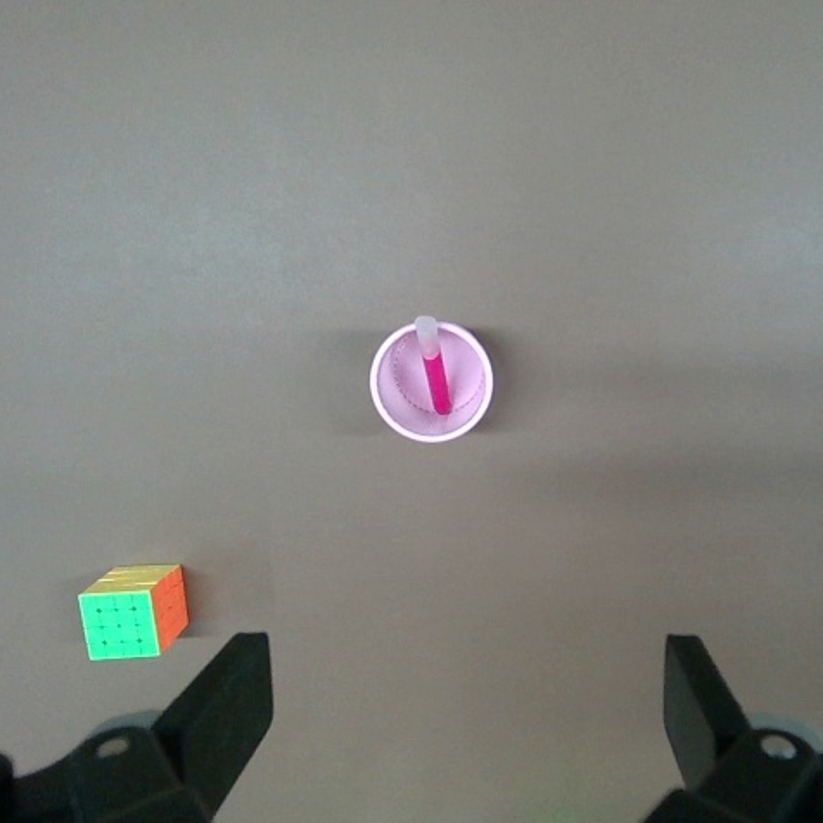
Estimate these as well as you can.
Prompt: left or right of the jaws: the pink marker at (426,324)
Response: left

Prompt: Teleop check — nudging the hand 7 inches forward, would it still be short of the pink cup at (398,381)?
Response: yes

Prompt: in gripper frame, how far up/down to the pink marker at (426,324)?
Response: up: 4.1 inches

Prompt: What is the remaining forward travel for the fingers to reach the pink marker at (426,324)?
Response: approx. 12.4 inches

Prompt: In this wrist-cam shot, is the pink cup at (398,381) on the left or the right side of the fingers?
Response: left

